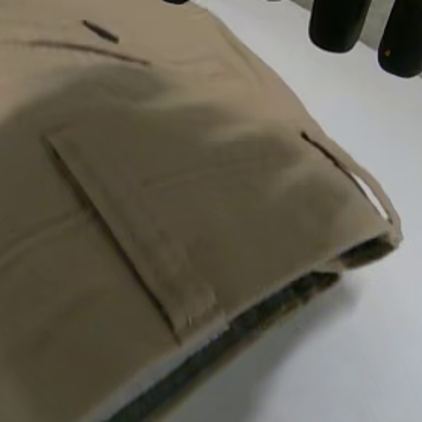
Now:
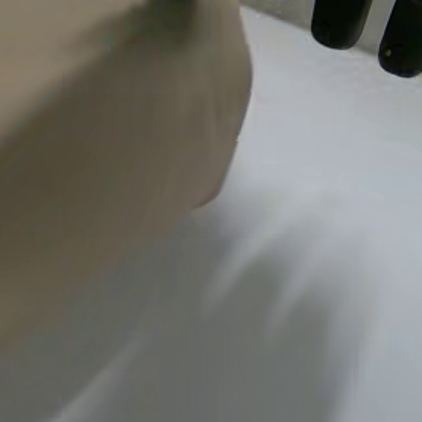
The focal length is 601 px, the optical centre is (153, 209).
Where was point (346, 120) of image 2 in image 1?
[288, 68]
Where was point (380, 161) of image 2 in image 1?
[309, 105]
